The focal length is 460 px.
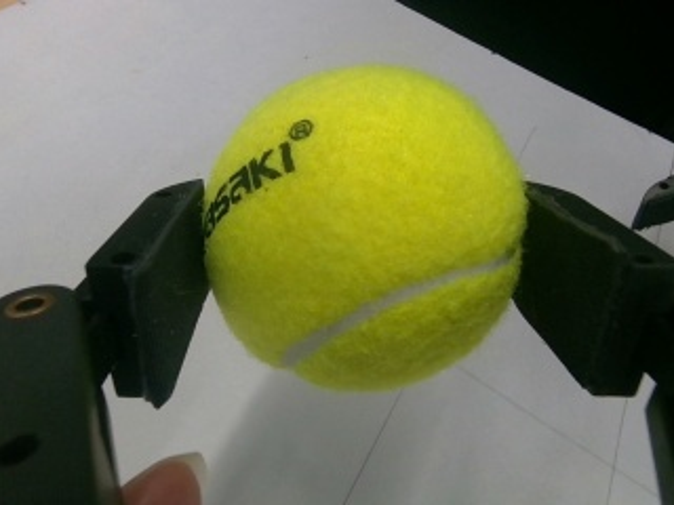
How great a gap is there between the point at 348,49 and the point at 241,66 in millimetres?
79

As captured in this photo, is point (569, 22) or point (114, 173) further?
point (569, 22)

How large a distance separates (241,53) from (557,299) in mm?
262

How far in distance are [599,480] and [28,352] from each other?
0.215m

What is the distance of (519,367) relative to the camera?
0.211 metres

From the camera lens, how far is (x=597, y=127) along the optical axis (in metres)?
0.327

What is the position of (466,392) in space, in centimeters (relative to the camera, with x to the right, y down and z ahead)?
(5.6, 6.1, 19.8)

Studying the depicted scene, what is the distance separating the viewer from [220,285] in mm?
78

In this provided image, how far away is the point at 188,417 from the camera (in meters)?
0.168

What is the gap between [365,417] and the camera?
0.598ft

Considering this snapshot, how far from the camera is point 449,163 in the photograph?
0.066 m

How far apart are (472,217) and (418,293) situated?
0.013 meters

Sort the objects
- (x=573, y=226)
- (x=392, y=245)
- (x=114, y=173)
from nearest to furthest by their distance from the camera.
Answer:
(x=392, y=245) < (x=573, y=226) < (x=114, y=173)

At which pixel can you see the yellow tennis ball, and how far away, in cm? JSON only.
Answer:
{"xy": [365, 226], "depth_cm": 6.2}

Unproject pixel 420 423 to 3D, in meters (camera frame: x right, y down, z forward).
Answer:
(0.034, 0.070, 0.186)

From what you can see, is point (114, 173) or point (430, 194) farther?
point (114, 173)

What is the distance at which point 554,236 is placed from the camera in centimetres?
8.7

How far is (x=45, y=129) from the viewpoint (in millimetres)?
222
